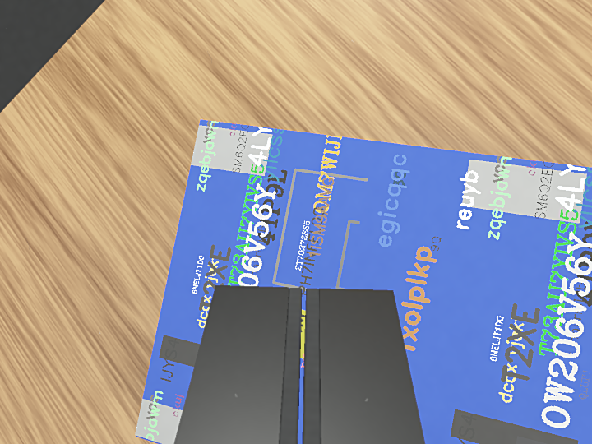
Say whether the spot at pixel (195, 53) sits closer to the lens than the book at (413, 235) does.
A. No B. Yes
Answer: A.
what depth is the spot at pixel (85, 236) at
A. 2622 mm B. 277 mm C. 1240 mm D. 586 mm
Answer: B.
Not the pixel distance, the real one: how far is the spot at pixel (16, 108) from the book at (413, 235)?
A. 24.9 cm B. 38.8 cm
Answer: A.
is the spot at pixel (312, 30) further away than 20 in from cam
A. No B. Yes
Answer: A.
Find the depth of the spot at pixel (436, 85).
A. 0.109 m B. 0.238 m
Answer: B.
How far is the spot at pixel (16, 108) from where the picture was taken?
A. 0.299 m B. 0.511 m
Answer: A.
